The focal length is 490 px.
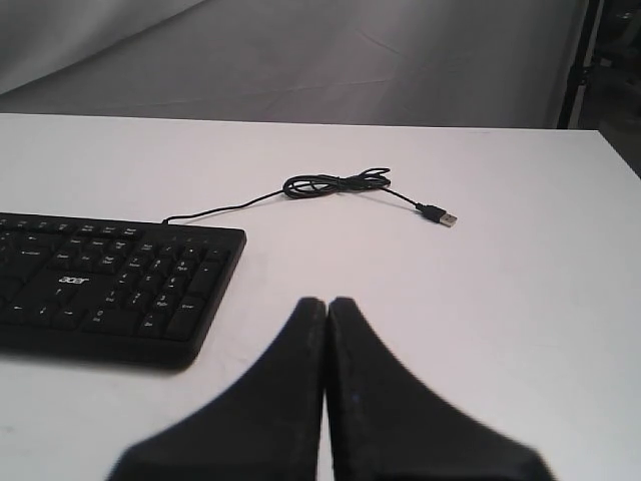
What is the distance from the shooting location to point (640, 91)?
2.443 metres

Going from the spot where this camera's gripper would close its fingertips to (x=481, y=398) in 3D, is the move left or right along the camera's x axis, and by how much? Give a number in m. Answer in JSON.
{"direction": "right", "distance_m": 0.097}

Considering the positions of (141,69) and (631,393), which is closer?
(631,393)

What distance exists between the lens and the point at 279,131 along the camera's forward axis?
653 mm

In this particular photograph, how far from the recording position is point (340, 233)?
45.3 cm

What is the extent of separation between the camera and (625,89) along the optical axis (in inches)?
98.89

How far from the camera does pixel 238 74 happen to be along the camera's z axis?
1.074 metres

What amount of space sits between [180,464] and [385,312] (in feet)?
1.070

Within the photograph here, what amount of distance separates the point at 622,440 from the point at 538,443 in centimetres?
4.8

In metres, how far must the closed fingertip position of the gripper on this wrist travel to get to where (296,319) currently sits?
0.023

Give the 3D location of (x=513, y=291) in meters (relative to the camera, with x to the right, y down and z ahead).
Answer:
(0.150, 0.055, 0.385)

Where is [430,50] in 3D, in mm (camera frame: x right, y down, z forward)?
(221, -339, 994)

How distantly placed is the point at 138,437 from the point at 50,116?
0.570m

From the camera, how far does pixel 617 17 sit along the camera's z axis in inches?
91.92

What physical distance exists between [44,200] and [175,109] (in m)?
0.659

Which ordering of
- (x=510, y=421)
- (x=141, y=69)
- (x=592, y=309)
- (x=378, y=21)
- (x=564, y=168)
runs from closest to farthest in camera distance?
(x=510, y=421) < (x=592, y=309) < (x=564, y=168) < (x=378, y=21) < (x=141, y=69)

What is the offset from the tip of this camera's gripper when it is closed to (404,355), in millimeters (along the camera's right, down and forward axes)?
(55, 58, 214)

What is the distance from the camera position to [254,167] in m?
0.567

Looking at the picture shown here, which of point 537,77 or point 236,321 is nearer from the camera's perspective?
point 236,321

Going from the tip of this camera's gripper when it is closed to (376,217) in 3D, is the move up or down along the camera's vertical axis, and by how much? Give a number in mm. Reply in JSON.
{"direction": "up", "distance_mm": 36}

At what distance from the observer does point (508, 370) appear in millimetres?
322

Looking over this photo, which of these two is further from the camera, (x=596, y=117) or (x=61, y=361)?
(x=596, y=117)

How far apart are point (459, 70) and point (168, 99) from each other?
63.2 cm

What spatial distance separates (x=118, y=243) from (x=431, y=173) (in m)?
0.329

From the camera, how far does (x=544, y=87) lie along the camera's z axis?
1004mm

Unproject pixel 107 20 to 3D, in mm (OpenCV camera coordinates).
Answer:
(-432, -405, 1013)

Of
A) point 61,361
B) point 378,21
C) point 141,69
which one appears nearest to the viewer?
point 61,361
